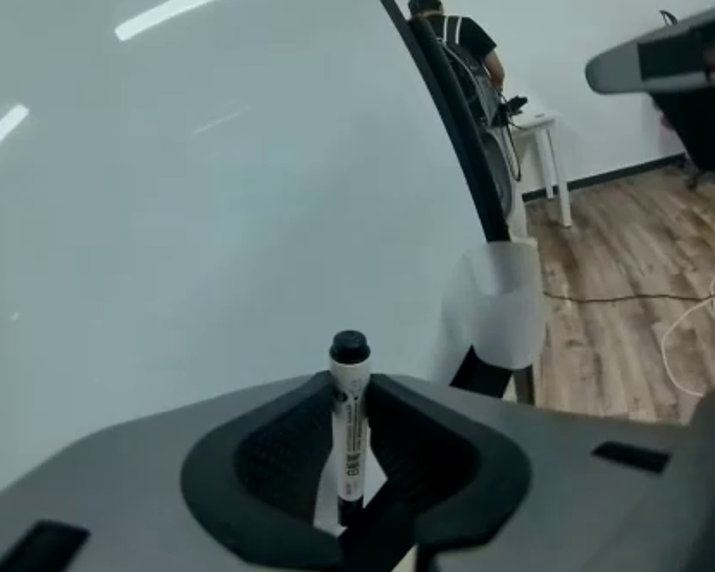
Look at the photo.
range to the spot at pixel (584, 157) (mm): 1592
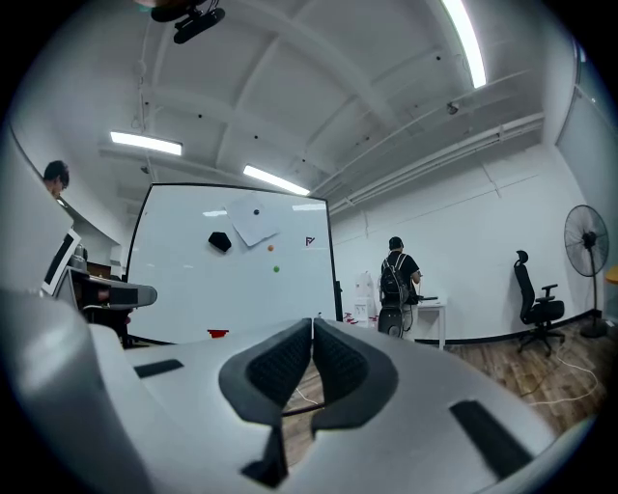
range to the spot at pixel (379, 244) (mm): 3002
